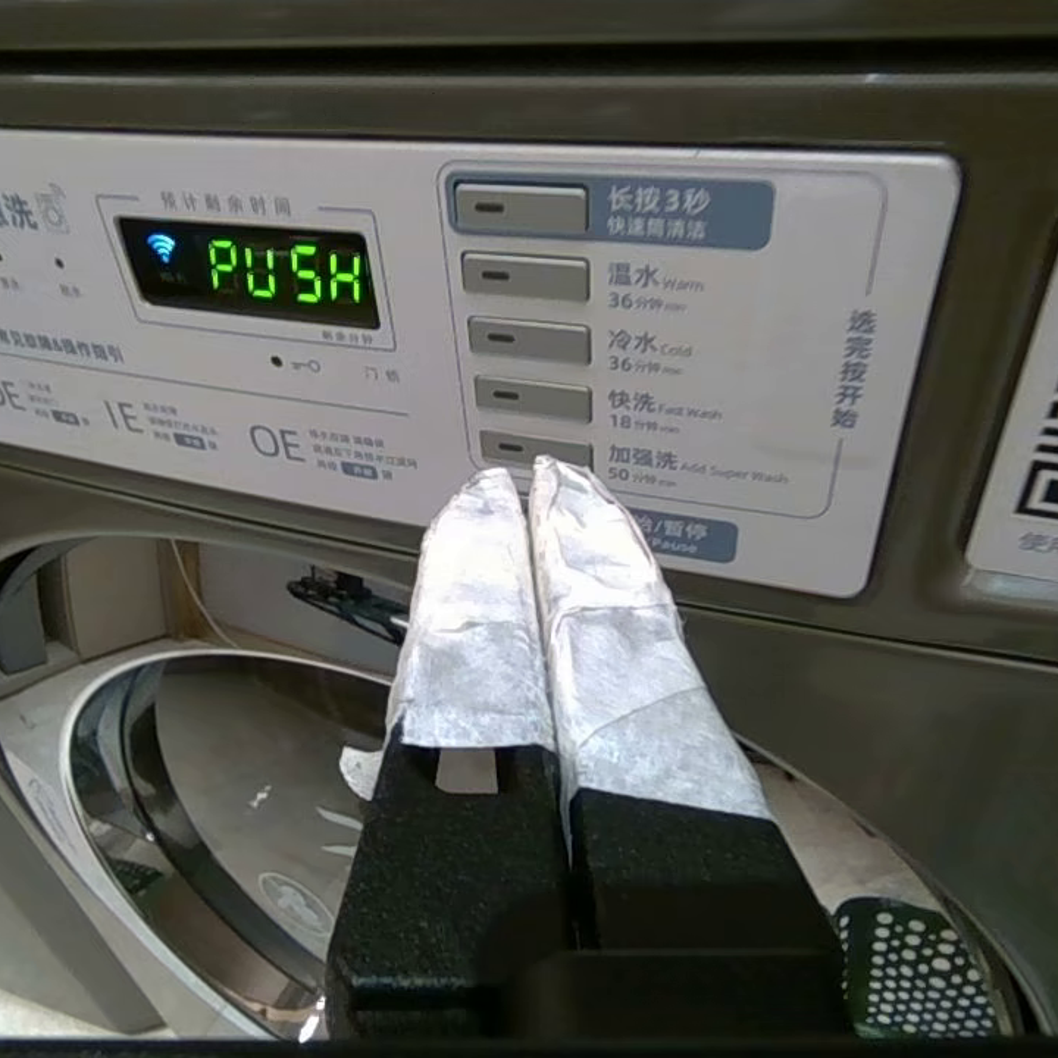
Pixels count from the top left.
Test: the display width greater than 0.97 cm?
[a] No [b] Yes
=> b
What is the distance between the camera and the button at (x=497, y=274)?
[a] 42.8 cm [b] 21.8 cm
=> b
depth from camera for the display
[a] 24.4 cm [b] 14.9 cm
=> a
